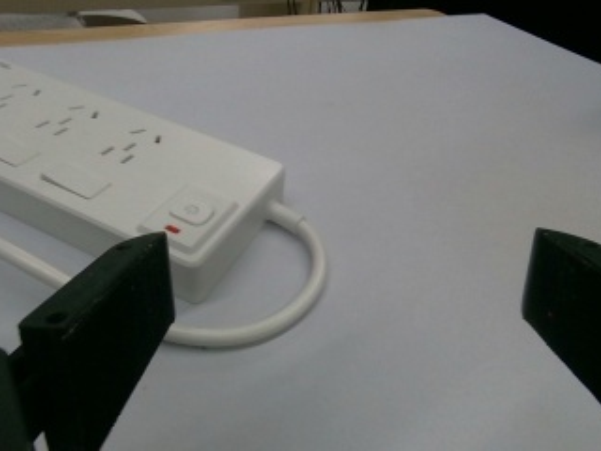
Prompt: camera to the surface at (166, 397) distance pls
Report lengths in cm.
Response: 14.9

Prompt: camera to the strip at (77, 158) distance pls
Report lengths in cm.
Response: 20.3

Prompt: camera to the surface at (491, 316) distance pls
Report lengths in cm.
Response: 19.4

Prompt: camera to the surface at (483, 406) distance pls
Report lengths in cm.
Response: 16.0

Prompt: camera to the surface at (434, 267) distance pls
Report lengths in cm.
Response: 21.4

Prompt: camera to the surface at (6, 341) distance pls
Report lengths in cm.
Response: 15.7

